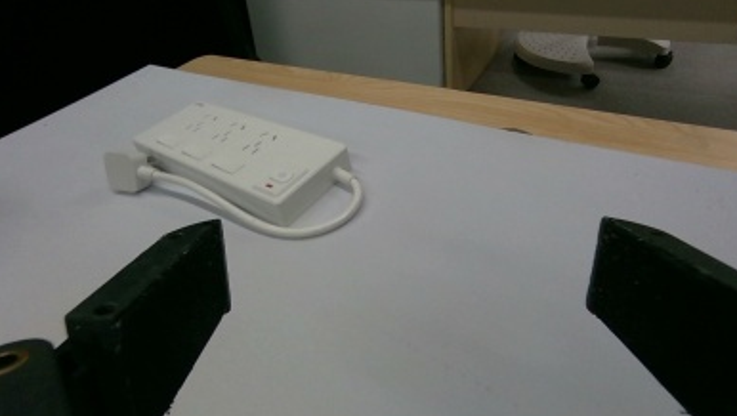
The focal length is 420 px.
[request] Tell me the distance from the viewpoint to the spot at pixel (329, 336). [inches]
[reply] The estimated depth of the spot at pixel (329, 336) from the camera is 9.5 in.
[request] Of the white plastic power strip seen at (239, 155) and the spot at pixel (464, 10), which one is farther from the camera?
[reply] In this photo, of the spot at pixel (464, 10) and the white plastic power strip seen at (239, 155), the more distant one is the spot at pixel (464, 10).
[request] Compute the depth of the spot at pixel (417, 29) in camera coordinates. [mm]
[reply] The spot at pixel (417, 29) lies at roughly 1471 mm from the camera.
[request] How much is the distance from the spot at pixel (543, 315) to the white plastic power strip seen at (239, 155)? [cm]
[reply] The 3D distance between the spot at pixel (543, 315) and the white plastic power strip seen at (239, 155) comes to 26.7 cm.
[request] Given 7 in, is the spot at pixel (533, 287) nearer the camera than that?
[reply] Nope.
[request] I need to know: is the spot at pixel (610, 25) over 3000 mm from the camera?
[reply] Nope.
